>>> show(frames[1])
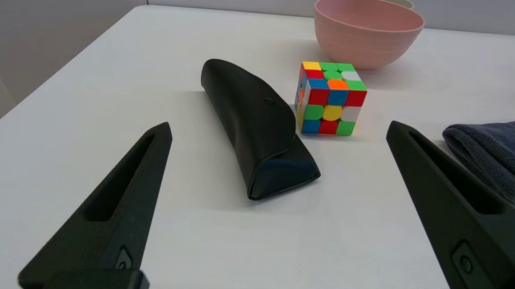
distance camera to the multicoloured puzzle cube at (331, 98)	267 mm.
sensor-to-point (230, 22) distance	527 mm.
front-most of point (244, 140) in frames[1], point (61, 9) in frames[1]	Point (244, 140) in frames[1].
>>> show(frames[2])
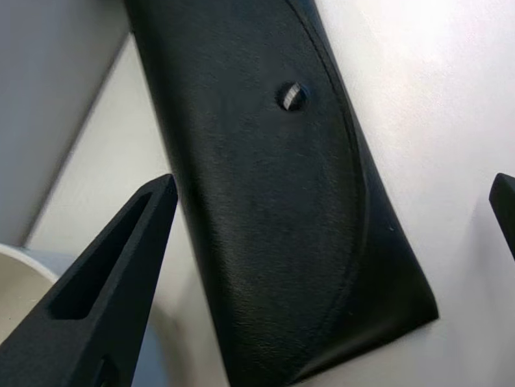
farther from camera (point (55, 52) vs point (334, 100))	Point (55, 52).
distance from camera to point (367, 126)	163 mm.
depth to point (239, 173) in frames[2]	141 mm.
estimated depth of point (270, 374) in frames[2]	127 mm.
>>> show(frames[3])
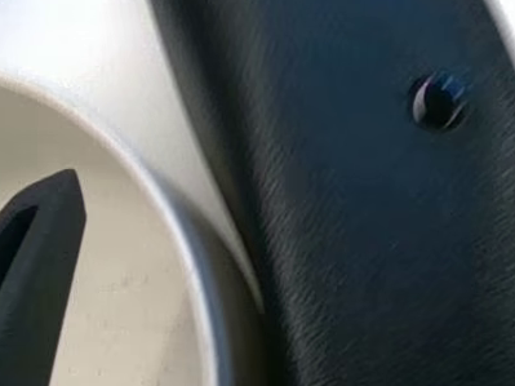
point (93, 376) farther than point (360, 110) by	51 mm.
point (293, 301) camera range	134 mm.
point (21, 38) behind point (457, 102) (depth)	80 mm.
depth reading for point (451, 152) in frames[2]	151 mm.
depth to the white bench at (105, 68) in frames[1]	380 mm.
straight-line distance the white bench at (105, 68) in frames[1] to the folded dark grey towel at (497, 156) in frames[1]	445 mm.
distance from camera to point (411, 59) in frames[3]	142 mm.
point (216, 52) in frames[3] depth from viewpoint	147 mm.
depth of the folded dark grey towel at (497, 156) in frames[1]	244 mm.
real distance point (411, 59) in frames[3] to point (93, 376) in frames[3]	103 mm.
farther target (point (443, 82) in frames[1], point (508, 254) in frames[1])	Point (443, 82) in frames[1].
